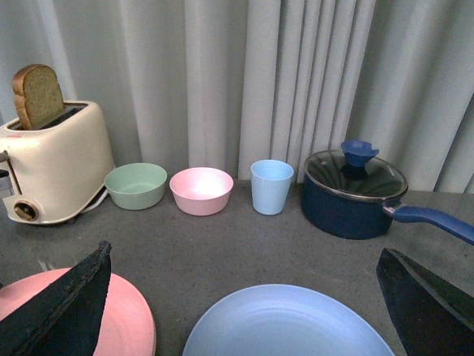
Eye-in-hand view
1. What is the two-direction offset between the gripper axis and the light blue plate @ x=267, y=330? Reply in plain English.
Shift it 5.3 cm to the right and 26.7 cm down.
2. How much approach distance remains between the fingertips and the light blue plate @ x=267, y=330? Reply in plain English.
Approximately 16.5 cm.
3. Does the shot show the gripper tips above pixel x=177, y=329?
Yes.
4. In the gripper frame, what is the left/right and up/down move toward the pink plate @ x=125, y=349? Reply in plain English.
Aligning the claw with the pink plate @ x=125, y=349 in the gripper frame takes 10.5 cm to the left and 25.8 cm down.
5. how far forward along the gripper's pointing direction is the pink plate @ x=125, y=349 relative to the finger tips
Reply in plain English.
13.5 cm more.
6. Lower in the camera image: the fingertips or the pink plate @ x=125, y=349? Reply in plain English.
The pink plate @ x=125, y=349 is lower in the camera image.
